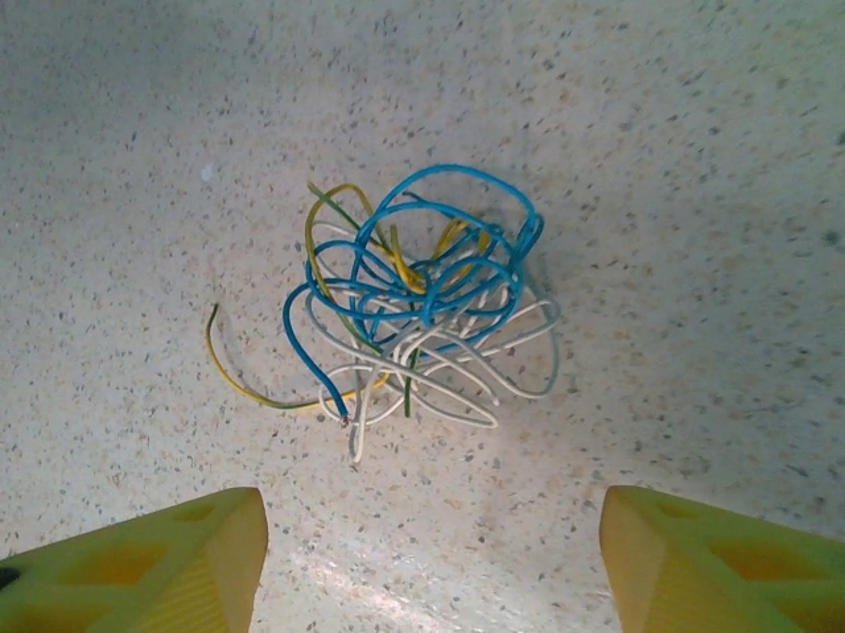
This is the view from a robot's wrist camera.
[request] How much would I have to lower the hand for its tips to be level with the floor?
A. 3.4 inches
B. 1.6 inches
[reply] A. 3.4 inches
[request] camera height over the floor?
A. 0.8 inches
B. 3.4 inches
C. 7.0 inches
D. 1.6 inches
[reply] C. 7.0 inches
